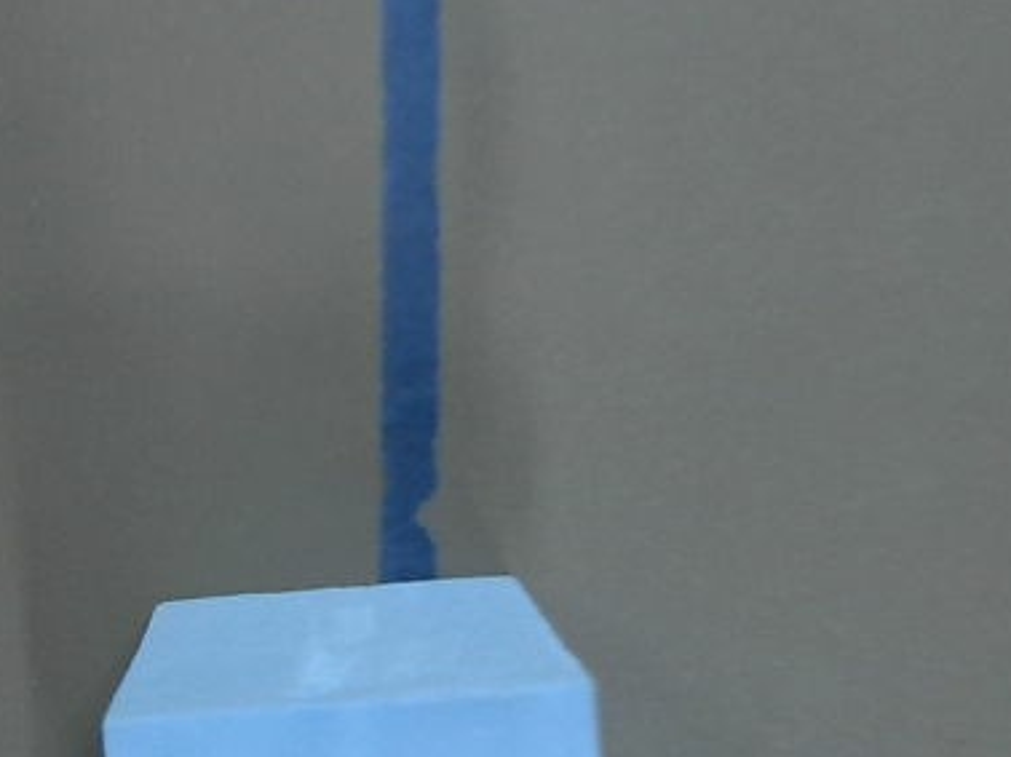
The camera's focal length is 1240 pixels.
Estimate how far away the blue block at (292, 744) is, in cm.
14.9
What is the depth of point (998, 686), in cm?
21.5
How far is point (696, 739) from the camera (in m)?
0.214
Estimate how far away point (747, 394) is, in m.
0.214
